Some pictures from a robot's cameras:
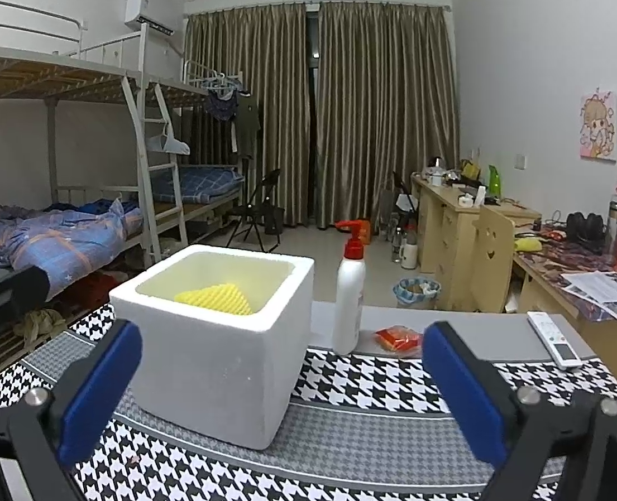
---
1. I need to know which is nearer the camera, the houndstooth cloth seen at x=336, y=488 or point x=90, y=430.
point x=90, y=430
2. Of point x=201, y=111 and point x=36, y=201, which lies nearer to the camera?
point x=36, y=201
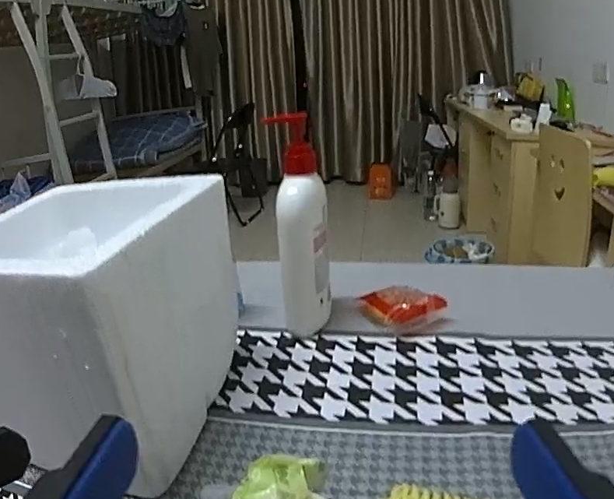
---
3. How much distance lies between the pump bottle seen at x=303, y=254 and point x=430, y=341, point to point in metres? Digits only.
0.14
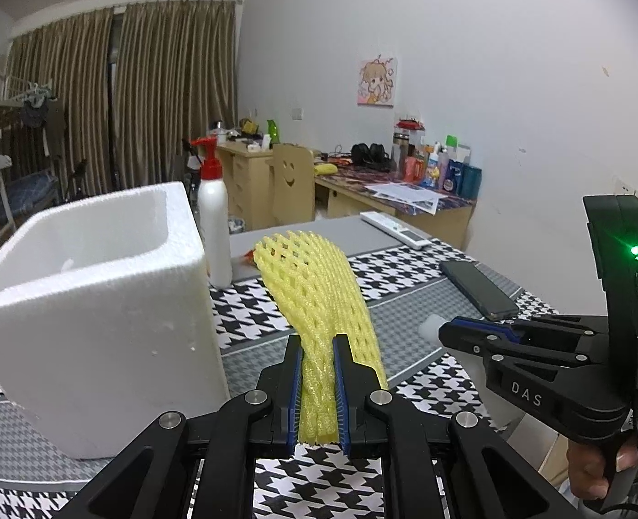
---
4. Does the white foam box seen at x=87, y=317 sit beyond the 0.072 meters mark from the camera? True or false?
true
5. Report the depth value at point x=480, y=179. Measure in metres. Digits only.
1.07
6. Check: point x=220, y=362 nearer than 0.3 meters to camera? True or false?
true
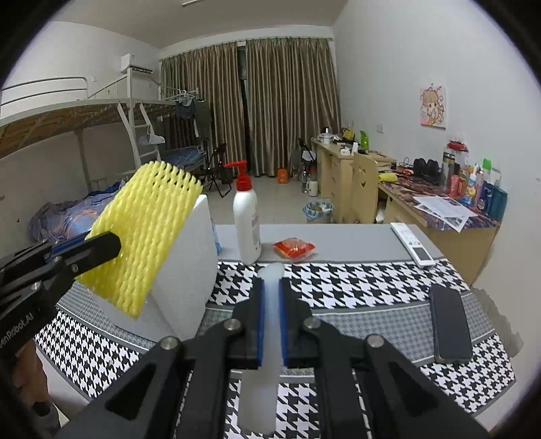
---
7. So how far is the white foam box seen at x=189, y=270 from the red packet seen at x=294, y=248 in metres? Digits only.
0.22
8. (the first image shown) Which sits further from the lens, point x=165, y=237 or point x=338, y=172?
point x=338, y=172
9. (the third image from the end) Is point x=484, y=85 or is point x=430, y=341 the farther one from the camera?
point x=484, y=85
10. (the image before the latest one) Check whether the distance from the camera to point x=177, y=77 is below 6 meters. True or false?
true
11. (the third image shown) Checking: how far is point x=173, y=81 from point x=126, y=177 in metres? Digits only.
1.36
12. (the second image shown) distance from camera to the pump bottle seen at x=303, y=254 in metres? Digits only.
0.41
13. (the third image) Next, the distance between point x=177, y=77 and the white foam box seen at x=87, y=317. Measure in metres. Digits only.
3.88
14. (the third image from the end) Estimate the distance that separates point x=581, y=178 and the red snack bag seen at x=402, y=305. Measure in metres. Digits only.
0.78
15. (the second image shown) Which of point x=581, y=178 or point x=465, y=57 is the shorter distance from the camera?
point x=581, y=178
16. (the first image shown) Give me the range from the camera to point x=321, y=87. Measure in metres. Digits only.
3.61
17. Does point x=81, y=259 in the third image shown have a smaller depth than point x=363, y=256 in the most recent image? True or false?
true
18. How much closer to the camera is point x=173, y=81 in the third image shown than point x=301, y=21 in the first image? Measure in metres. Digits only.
0.72
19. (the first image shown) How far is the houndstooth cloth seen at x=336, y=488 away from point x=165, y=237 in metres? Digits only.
2.59
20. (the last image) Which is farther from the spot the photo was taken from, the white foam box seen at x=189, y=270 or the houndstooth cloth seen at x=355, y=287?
houndstooth cloth
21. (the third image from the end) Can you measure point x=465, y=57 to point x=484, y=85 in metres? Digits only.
0.57
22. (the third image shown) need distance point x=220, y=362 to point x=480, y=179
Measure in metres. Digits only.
1.27
